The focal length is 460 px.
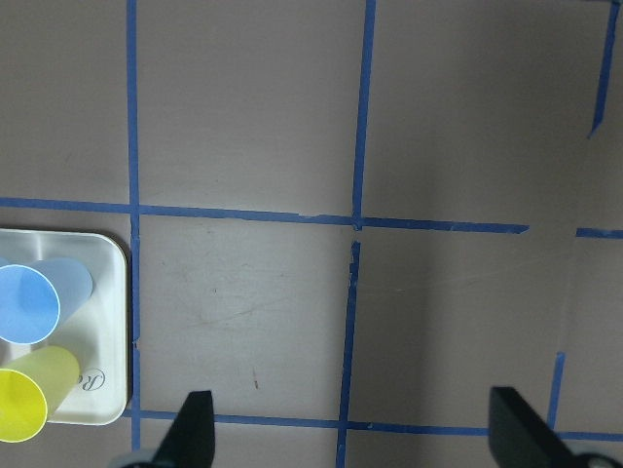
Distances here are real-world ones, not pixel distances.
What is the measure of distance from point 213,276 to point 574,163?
0.397 m

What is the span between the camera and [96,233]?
0.484 metres

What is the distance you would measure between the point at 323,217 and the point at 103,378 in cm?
30.8

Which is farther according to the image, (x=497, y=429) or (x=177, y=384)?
(x=177, y=384)

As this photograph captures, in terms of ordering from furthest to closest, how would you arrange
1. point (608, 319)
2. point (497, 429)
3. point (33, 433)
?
point (608, 319) > point (33, 433) > point (497, 429)

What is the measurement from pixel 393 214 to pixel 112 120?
11.96 inches

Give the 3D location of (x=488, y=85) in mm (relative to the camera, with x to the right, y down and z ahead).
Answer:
(168, -147, 454)

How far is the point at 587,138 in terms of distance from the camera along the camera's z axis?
1.525 ft

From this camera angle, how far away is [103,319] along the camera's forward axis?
0.499m

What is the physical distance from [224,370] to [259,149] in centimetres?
25.0

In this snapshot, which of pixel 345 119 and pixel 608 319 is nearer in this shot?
pixel 345 119

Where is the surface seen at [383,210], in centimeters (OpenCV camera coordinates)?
(6.7, -2.4, 47.9)

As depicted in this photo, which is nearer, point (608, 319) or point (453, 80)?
point (453, 80)

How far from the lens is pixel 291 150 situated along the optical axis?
467 mm

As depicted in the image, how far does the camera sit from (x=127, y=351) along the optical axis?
505 mm

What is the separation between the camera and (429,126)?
1.515 ft

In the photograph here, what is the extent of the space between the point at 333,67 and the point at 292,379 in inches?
13.35

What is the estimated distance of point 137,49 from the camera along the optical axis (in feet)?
1.467

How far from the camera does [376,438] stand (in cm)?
53.1

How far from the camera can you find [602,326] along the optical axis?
50.6 cm

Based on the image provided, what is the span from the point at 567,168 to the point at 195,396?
1.508 ft

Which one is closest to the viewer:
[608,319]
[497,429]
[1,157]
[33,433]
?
[497,429]

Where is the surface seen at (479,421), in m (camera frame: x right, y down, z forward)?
(0.185, 0.219, 0.527)
